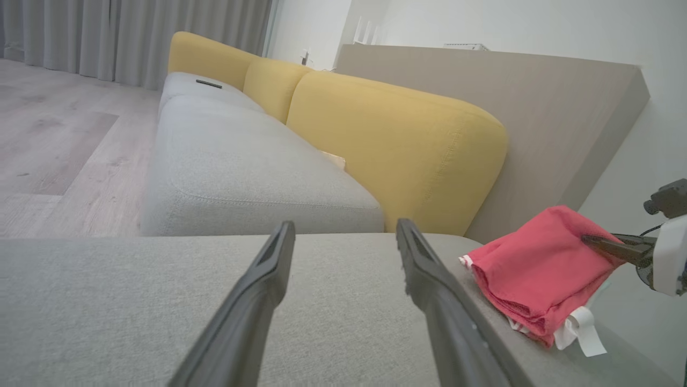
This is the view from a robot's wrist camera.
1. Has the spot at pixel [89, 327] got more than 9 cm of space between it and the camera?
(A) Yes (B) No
A
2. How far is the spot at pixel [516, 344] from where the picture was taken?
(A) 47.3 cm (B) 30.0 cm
B
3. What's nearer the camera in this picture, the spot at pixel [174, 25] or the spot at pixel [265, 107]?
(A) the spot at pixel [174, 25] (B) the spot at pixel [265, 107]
B
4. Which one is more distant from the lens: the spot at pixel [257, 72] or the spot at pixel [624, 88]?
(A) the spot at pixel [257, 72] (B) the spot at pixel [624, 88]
A
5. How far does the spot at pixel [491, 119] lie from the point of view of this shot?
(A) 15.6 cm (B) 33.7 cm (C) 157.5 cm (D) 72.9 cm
D
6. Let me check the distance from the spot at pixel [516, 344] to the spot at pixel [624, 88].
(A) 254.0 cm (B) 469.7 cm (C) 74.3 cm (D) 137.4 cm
C
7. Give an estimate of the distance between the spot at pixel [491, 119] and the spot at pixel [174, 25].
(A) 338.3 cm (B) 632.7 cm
A
